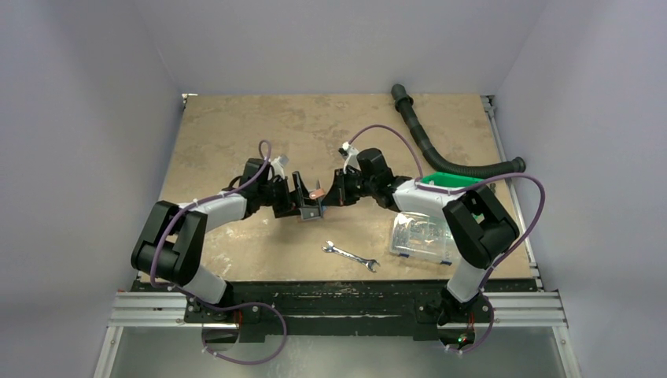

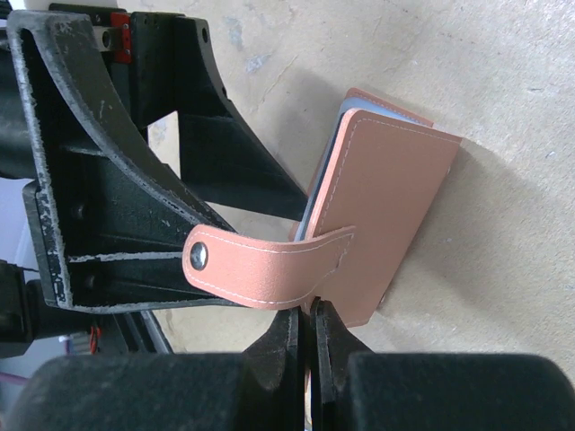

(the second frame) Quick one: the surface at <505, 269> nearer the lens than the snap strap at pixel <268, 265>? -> No
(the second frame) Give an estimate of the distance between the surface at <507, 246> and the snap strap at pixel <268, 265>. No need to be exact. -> Approximately 11 cm
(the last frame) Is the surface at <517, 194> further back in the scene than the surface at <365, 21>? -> No
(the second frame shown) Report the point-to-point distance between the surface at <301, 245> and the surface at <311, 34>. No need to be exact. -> Approximately 19 cm
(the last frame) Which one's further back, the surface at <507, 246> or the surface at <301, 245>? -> The surface at <507, 246>
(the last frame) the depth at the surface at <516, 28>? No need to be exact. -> Approximately 17 cm
